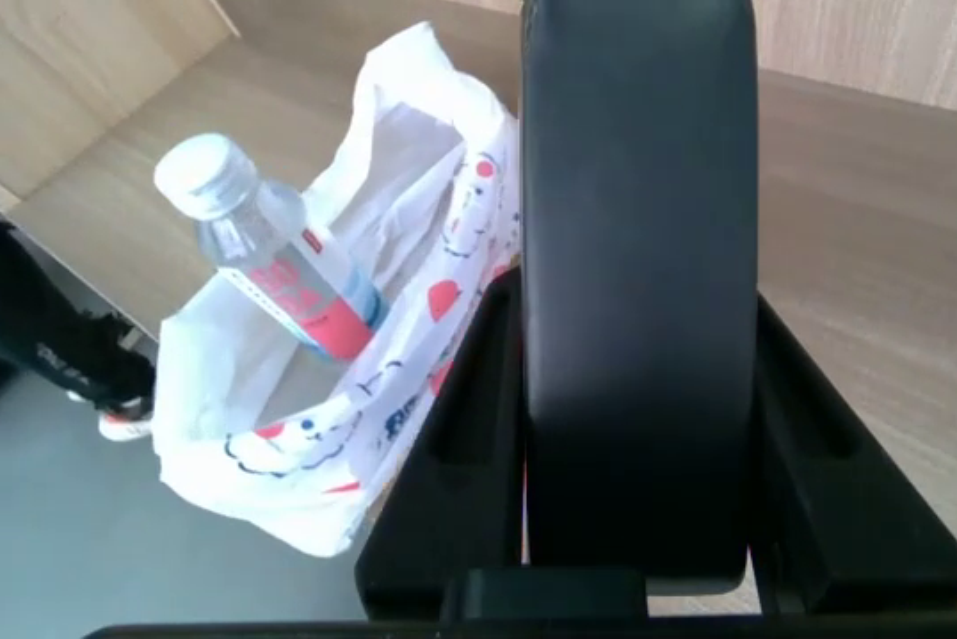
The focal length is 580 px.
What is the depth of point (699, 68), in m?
0.078
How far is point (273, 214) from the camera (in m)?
0.286
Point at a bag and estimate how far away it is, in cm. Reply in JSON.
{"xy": [321, 458], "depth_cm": 30.7}
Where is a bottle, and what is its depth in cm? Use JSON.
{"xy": [276, 255], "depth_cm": 29.4}
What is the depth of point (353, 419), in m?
0.306
